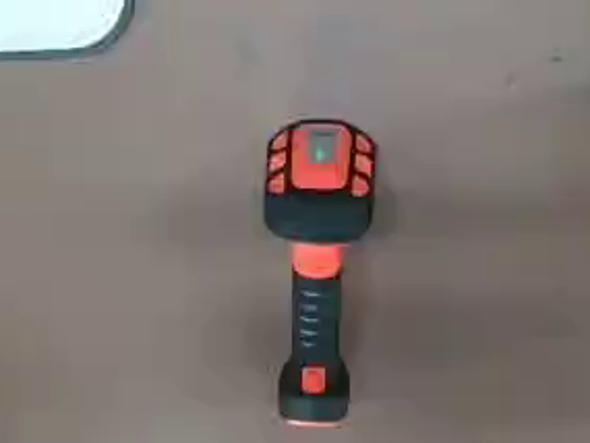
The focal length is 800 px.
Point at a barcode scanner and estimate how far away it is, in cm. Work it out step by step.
Pixel: (319, 193)
Edge pixels: (306, 425), (323, 121)
Apparent span = sqrt((323 - 306)^2 + (425 - 121)^2) = 304 px
Real span: about 19.9 cm
Depth = focal length * real span / apparent span = 800 * 19.9 / 304 = 52.4 cm
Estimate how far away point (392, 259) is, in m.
0.57
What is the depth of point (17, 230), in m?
0.58
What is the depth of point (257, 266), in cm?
57.7
